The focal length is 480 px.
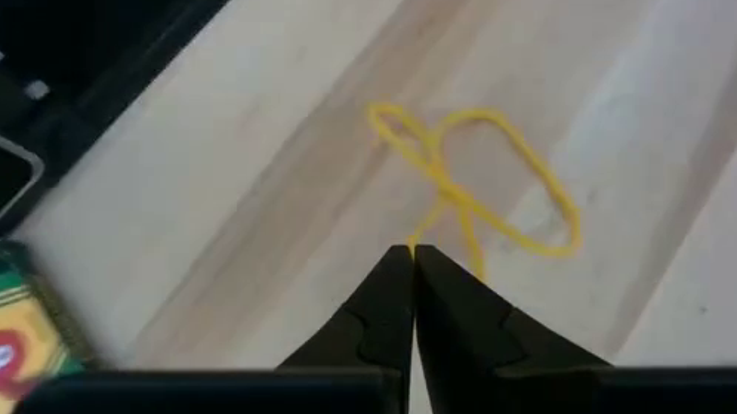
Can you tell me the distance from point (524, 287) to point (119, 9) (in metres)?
0.193

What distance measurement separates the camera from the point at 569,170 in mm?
157

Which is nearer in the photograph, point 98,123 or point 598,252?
point 598,252

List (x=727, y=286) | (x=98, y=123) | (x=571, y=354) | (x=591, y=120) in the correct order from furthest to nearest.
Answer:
(x=98, y=123) > (x=591, y=120) > (x=727, y=286) > (x=571, y=354)

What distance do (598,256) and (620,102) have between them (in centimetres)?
5.5

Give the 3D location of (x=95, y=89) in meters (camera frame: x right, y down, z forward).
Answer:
(-0.107, -0.046, 0.189)

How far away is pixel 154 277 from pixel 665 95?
0.606 feet

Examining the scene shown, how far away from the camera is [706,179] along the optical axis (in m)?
0.150

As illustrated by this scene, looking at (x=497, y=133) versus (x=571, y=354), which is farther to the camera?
(x=497, y=133)

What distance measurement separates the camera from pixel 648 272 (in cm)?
14.4

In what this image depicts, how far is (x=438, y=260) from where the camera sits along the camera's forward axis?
0.318 ft

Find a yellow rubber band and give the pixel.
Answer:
[475,194]

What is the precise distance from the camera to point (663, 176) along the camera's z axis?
0.500 ft

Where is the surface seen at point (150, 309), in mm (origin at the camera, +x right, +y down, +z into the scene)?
(-72, 34, 162)

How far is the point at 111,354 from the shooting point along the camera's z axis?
15.9 centimetres

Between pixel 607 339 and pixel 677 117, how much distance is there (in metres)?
0.078

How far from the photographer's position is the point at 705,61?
163 millimetres

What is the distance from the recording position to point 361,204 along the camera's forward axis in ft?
0.538
